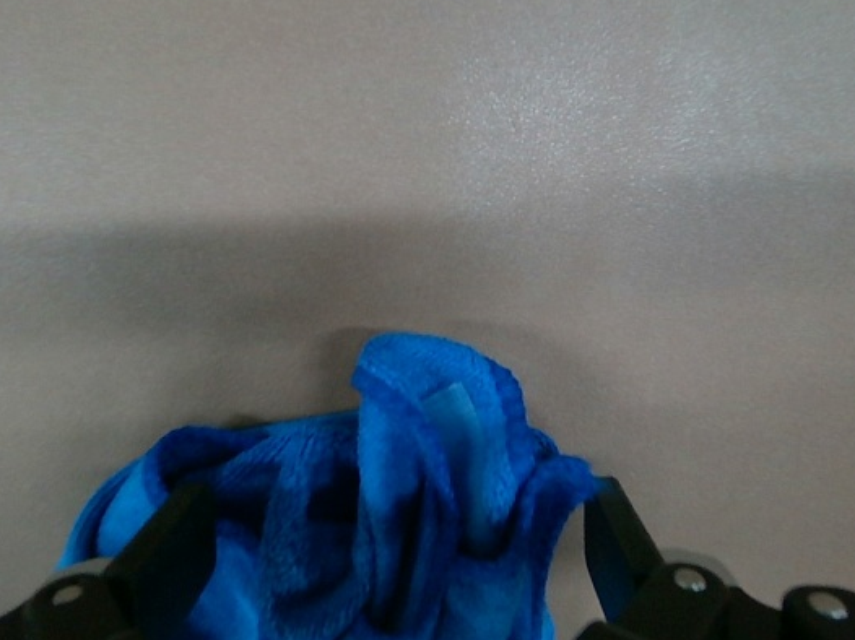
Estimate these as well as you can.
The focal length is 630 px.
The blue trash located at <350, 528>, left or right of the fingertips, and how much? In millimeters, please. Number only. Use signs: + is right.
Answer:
-10
